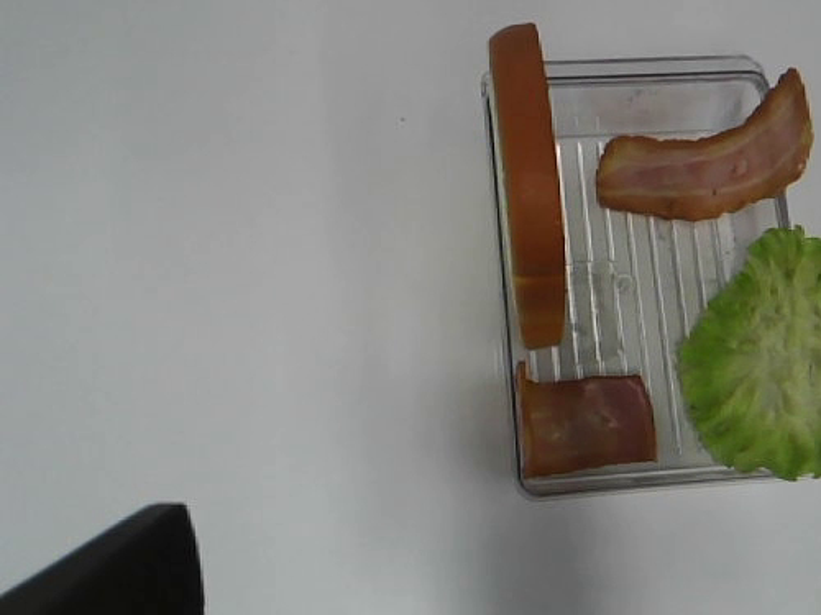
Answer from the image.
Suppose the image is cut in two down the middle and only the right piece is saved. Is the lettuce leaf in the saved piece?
Yes.
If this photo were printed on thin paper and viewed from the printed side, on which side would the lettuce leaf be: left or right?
Right.
